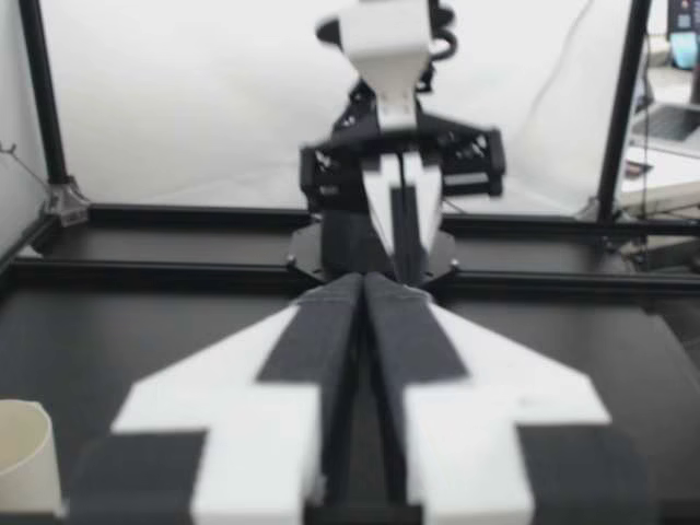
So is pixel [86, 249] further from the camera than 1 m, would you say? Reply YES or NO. NO
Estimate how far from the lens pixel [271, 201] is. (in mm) Approximately 931 mm
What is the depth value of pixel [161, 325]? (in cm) Approximately 69 cm
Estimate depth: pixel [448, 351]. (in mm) Approximately 79 mm
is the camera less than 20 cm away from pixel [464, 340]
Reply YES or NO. YES
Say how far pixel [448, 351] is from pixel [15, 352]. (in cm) Approximately 66 cm
